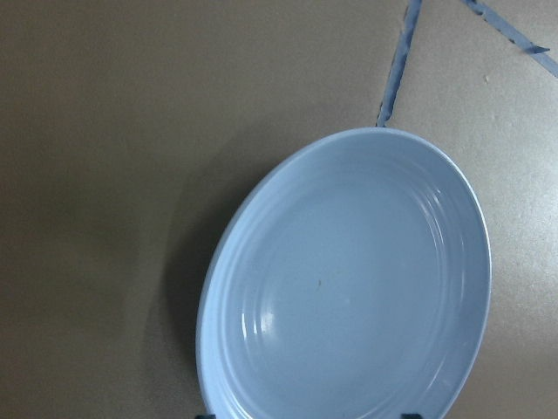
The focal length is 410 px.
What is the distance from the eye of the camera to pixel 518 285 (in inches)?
13.22

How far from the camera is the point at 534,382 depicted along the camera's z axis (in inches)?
14.27

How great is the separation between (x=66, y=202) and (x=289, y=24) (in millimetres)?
142

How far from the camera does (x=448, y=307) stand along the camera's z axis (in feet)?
0.935

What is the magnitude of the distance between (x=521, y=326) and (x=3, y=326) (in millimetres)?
370

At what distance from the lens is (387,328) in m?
0.266

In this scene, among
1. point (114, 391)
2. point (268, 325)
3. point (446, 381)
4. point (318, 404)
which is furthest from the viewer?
point (446, 381)

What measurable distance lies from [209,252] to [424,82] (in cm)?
17.6

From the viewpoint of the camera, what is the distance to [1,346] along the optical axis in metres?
0.167

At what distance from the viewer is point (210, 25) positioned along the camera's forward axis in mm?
195

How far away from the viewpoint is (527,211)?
0.331 meters

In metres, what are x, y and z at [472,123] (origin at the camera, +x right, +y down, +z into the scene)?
(0.138, -0.063, 0.289)

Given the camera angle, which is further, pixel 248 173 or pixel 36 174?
pixel 248 173

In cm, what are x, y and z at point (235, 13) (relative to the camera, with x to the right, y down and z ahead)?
(-2.2, -9.8, 20.0)

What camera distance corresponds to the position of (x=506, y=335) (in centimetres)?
33.5

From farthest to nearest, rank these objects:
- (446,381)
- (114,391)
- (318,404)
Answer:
(446,381), (318,404), (114,391)

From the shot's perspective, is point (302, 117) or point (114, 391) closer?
point (114, 391)

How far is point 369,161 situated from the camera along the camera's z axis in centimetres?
22.9

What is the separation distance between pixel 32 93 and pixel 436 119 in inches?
9.14

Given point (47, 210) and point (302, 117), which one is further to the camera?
point (302, 117)

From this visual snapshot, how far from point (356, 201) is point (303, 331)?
82 mm

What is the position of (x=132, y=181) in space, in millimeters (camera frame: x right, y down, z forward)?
(-67, -14, 185)

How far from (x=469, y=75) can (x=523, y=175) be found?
0.099 metres
